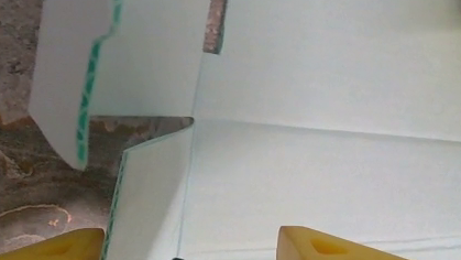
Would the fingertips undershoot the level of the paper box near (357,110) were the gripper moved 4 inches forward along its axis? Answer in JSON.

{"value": false}

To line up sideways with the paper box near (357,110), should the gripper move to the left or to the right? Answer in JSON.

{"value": "right"}

